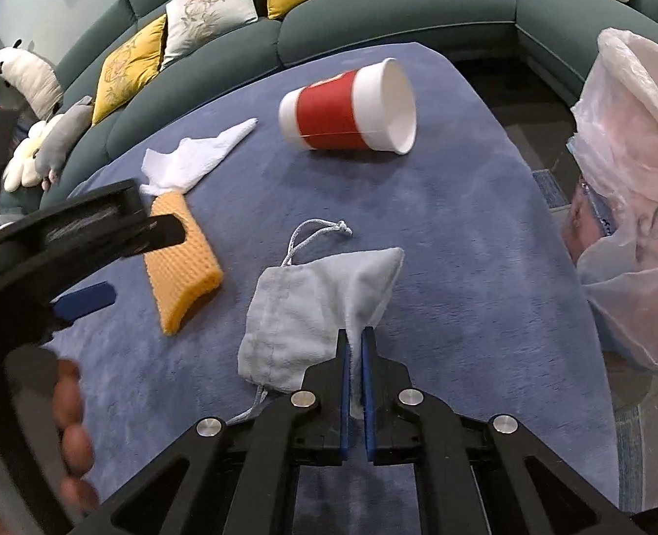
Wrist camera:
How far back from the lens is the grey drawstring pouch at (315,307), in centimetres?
Approx. 14.3 centimetres.
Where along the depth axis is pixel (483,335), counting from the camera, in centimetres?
Approx. 13.3 centimetres.
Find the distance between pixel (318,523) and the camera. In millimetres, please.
Approx. 115 millimetres.
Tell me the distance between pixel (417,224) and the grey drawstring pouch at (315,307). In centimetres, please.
Approx. 8.0 centimetres.
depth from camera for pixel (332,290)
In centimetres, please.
Approx. 14.0 centimetres.
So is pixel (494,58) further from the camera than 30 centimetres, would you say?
Yes.
